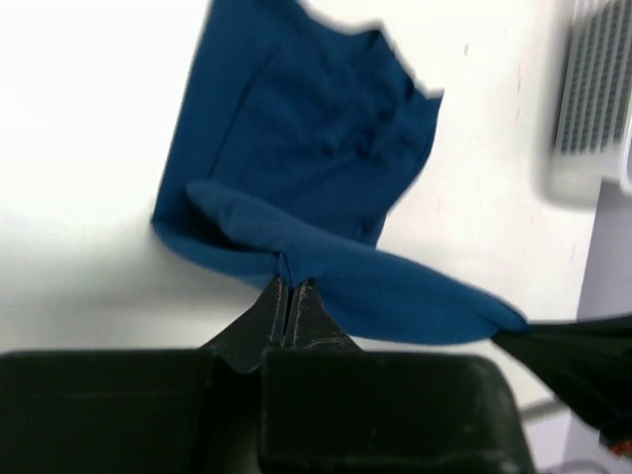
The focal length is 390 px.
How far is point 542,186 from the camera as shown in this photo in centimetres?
55.7

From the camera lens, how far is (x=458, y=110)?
0.45 m

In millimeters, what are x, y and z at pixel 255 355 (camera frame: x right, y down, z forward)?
(-10, 22, 75)

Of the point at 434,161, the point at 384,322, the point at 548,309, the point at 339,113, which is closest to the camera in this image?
the point at 384,322

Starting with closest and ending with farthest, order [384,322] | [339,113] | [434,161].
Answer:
[384,322] < [339,113] < [434,161]

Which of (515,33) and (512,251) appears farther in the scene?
(512,251)

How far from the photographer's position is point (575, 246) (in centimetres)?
63.2

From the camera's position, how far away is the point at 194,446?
42 millimetres

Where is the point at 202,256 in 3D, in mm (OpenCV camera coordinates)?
(-72, 11, 263)

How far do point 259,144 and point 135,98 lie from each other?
9.8cm

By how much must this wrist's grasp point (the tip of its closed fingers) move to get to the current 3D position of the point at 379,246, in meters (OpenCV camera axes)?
(0.081, -0.011, 0.263)

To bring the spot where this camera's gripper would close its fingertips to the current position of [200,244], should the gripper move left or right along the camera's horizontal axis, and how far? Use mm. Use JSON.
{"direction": "left", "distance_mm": 70}

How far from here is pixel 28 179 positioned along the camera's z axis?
0.822ft

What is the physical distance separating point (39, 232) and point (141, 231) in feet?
0.21

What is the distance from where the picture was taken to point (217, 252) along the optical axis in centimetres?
25.3

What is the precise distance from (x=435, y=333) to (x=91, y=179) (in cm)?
25.9

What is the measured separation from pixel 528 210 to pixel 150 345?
517mm

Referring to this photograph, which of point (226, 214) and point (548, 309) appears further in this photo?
point (548, 309)

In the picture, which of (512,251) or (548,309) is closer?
(512,251)

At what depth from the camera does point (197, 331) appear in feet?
1.06

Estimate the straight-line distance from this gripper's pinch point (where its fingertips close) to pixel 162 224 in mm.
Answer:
180

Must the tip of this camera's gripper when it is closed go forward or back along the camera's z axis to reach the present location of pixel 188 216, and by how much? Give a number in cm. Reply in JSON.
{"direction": "forward", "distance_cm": 15.0}

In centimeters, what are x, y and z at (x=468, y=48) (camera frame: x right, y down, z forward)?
(18.4, -22.0, 44.0)

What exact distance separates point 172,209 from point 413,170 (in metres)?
0.25

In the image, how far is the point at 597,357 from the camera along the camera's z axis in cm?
22.8

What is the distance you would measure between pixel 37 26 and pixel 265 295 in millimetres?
252

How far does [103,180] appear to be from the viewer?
27.3 cm
